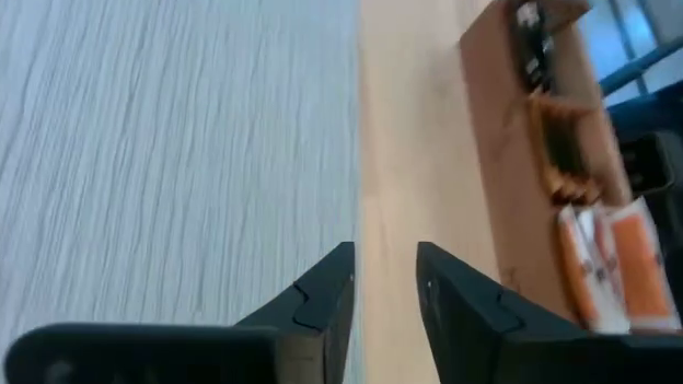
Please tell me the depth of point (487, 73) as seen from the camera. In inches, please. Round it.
10
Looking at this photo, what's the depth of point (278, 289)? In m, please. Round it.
0.22
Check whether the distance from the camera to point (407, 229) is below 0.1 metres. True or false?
false
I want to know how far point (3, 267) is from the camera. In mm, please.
179
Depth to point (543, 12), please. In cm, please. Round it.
26
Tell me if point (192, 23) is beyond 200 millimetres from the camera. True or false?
true
